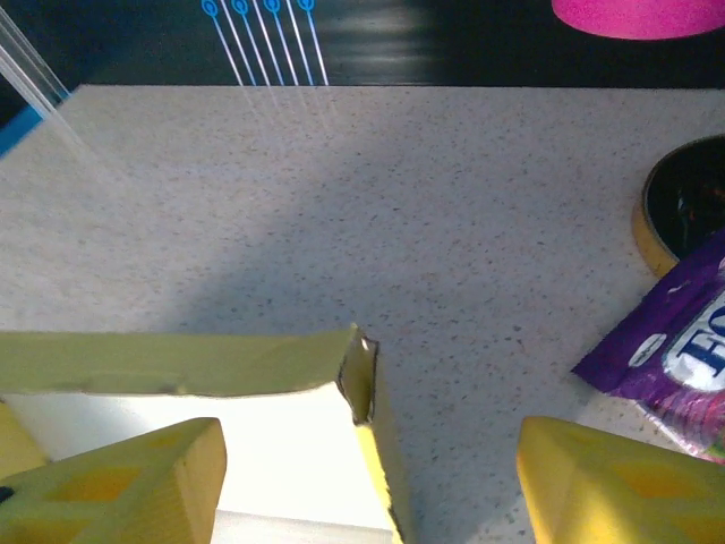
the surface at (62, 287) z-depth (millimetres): 372
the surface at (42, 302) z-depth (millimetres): 367
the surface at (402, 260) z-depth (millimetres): 319
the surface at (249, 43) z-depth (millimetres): 466
